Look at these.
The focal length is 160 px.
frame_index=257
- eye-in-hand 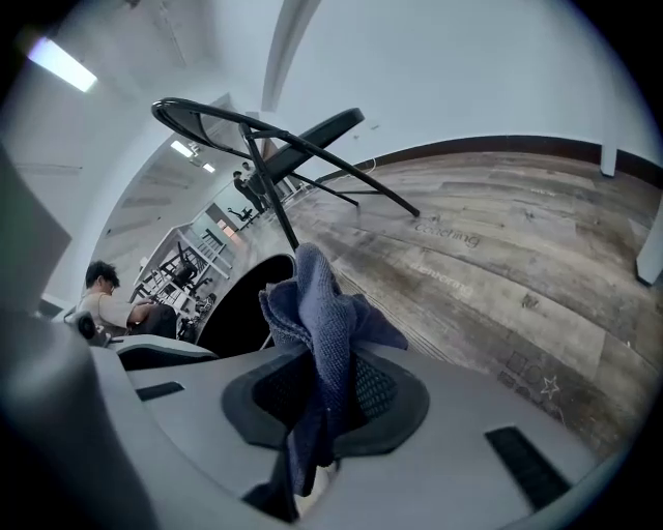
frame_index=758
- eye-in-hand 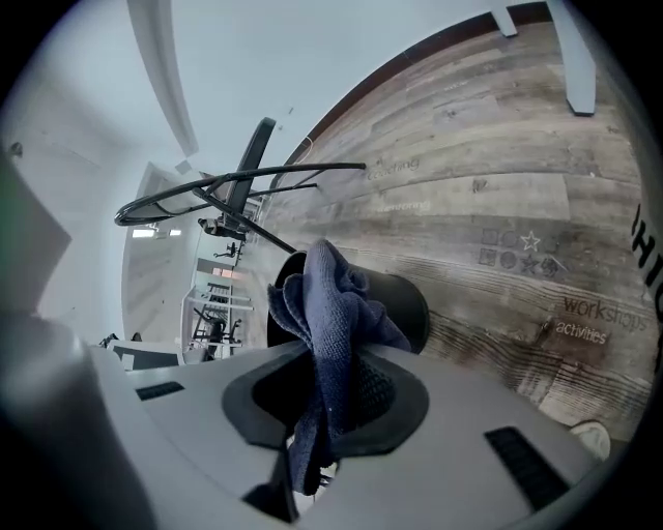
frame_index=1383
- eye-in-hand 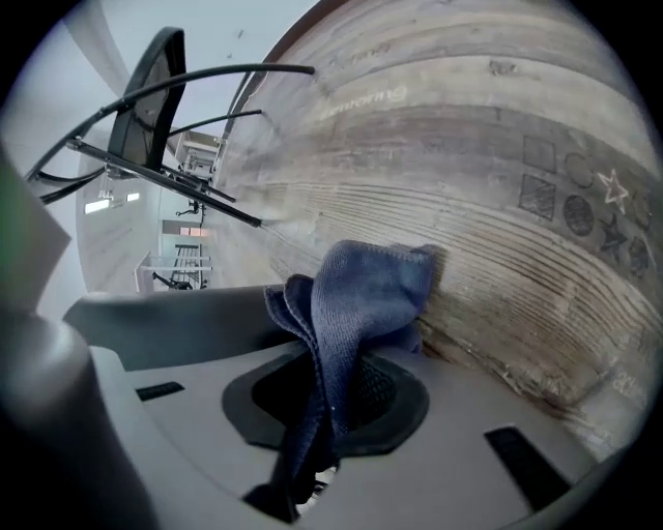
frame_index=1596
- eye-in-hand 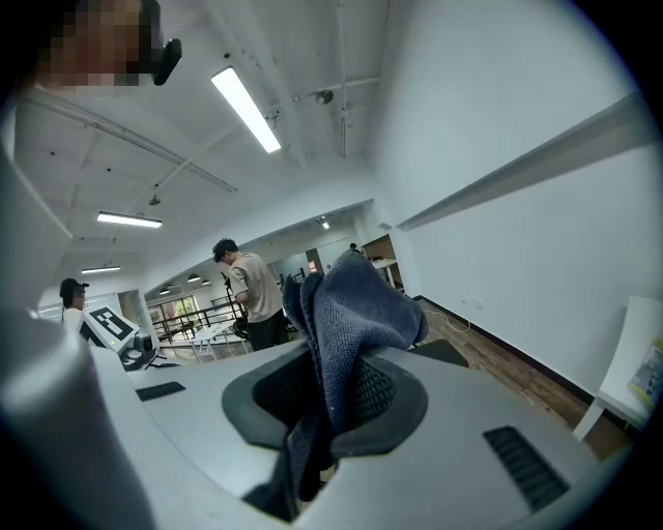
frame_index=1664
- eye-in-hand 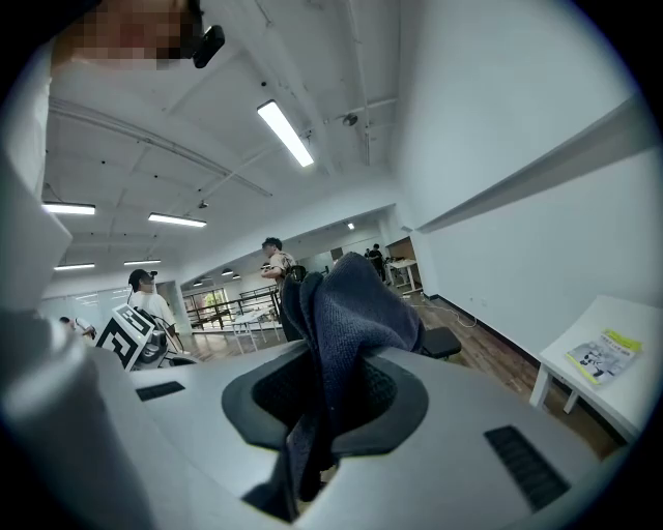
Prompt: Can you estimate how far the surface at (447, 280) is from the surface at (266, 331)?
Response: approx. 4.140m

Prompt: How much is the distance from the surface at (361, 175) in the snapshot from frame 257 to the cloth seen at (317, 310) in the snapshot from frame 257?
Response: approx. 0.413m

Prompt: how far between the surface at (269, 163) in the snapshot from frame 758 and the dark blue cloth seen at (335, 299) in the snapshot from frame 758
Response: approx. 2.406m

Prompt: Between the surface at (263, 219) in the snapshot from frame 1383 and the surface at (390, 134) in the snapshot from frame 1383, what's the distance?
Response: approx. 0.336m

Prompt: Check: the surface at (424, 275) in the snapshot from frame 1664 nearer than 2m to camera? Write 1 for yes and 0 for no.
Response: 0

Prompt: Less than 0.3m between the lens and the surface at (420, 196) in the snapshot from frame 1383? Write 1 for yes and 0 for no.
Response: 1

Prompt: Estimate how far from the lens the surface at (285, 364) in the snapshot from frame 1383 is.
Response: approx. 0.068m

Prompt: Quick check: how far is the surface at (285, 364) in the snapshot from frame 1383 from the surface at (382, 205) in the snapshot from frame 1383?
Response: approx. 0.158m

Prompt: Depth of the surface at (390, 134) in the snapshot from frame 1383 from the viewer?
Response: approx. 0.140m

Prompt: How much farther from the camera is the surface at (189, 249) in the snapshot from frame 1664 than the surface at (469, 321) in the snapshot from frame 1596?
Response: 2.928m

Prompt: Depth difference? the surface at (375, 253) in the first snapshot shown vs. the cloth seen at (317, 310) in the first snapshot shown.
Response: approx. 0.430m

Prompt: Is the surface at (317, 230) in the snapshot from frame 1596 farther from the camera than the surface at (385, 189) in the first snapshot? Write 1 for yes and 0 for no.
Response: 1

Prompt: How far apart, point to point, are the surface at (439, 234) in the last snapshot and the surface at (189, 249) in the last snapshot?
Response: approx. 6.985m

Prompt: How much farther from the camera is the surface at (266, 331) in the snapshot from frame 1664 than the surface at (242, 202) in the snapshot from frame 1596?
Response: 0.576m

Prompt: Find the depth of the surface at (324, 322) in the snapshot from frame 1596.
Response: approx. 0.090m

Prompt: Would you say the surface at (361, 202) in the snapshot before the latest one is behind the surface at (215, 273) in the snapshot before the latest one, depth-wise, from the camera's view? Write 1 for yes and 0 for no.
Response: 0

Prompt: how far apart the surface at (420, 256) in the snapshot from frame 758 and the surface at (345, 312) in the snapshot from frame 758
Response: approx. 0.322m

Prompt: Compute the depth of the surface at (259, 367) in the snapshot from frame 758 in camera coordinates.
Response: approx. 0.063m

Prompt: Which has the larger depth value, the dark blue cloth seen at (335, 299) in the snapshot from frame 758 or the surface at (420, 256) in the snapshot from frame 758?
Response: the surface at (420, 256) in the snapshot from frame 758

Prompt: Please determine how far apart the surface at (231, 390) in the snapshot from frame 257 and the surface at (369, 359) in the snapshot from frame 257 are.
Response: approx. 0.066m

